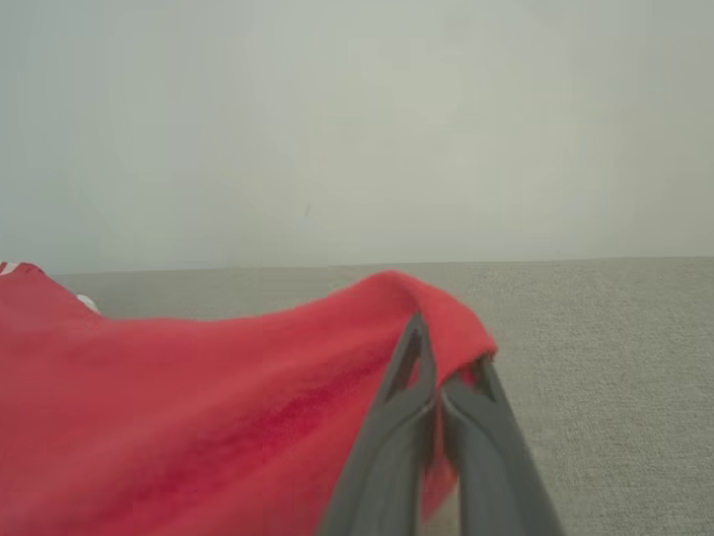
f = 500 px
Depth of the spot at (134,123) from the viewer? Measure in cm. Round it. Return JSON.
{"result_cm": 63}
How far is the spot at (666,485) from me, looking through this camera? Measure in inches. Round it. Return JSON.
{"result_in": 8}
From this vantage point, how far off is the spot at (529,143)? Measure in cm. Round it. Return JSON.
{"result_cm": 55}
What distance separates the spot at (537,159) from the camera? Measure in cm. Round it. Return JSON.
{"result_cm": 55}
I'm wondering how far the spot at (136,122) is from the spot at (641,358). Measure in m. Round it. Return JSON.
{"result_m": 0.58}
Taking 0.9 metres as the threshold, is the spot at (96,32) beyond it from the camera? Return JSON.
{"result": false}
